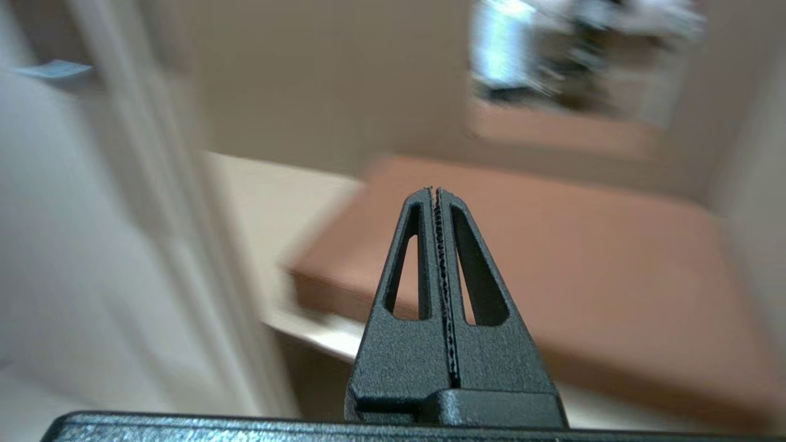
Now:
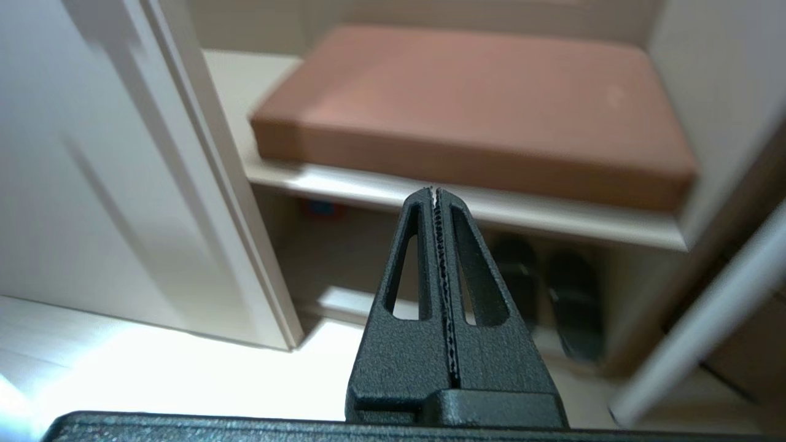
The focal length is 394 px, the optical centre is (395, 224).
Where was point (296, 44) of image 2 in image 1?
[346, 164]
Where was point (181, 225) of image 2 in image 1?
[201, 373]
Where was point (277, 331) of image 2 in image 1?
out of view
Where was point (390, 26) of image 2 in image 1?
[439, 161]
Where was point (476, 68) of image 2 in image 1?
[525, 225]
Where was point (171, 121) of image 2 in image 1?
[199, 295]
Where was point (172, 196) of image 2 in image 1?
[194, 350]
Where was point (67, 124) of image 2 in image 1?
[106, 276]
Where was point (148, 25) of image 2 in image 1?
[184, 223]
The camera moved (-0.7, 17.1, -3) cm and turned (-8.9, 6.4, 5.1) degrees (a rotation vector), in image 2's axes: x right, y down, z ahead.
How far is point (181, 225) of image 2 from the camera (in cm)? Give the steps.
In image 1: (201, 373)
Lens distortion: small
Corrected for the turn = (201, 373) rotated by (8.9, -6.4, -5.1) degrees = (166, 332)
Disparity in y = 332 − 225 = 107 px
Pixels from centre = 332 − 224 = 108 px
Depth = (focal length × move down − pixels from centre × move ahead) ÷ disparity = (394 × 17.1 − 108 × (-3)) ÷ 107 = (6737.4 − (-324)) ÷ 107 = 7061.4 ÷ 107 = 66.0 cm
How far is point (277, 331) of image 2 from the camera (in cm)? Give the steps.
In image 1: out of view, so can't triangulate
Estimated depth ≈ 84.0 cm
